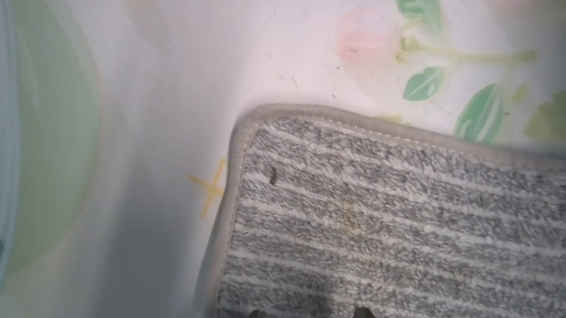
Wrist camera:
In image terms, the vertical direction the yellow cross @ (210, 186) must move to reach the grey cloth @ (499, 253) is down.
Since the grey cloth @ (499, 253) won't move, the yellow cross @ (210, 186) must go to the right in the image to meet it.
